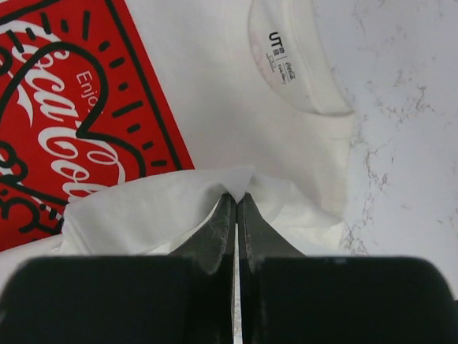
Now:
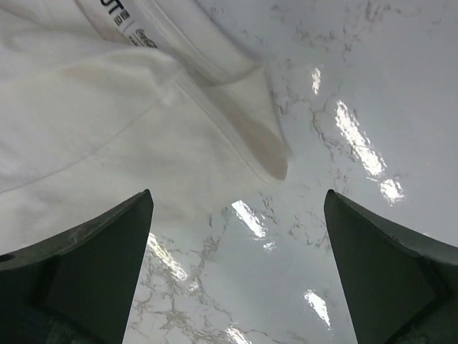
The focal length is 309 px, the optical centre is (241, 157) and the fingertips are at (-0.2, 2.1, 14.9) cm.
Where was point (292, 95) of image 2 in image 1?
[360, 138]
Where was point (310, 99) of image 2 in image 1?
[370, 143]
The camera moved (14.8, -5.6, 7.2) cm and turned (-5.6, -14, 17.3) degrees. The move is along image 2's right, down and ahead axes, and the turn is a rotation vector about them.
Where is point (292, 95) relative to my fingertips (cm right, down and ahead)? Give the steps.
Same point in image 1: (360, 138)
Lens distortion: small
Without the rotation = (360, 138) rotated by (5.6, 14, -17.3) degrees = (441, 50)
Shift in x = 441 - 292 = 149 px
Pixels from centre = 441 - 241 = 200 px
Depth = (focal length * move right - pixels from centre * move ahead) / shift = (309 * 14.8 - 200 * 7.2) / 149 = (4573.2 - 1440) / 149 = 3133.2 / 149 = 21.0 cm
Right of the camera = (x - centre x) * depth / focal length = (292 - 241) * 21.0 / 309 = 3.5 cm
Down from the camera = (y - centre y) * depth / focal length = (95 - 157) * 21.0 / 309 = -4.2 cm
From the fingertips = (right, down, depth) - fingertips = (3.5, -4.2, 21.0) - (-0.2, 2.1, 14.9) = (3.7, -6.3, 6.1) cm
If I closed now, would that point be between the fingertips? no
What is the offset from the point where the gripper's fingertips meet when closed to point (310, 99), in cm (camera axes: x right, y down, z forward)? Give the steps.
Same point in image 1: (370, 143)
Lens distortion: small
Without the rotation = (370, 143) rotated by (5.6, 14, -17.3) degrees = (456, 52)
Shift in x = 456 - 310 = 146 px
Pixels from centre = 456 - 241 = 215 px
Depth = (focal length * move right - pixels from centre * move ahead) / shift = (309 * 14.8 - 215 * 7.2) / 146 = (4573.2 - 1548) / 146 = 3025.2 / 146 = 20.7 cm
Right of the camera = (x - centre x) * depth / focal length = (310 - 241) * 20.7 / 309 = 4.6 cm
Down from the camera = (y - centre y) * depth / focal length = (99 - 157) * 20.7 / 309 = -3.9 cm
From the fingertips = (right, down, depth) - fingertips = (4.6, -3.9, 20.7) - (-0.2, 2.1, 14.9) = (4.8, -6.0, 5.8) cm
If I closed now, would that point be between the fingertips? no
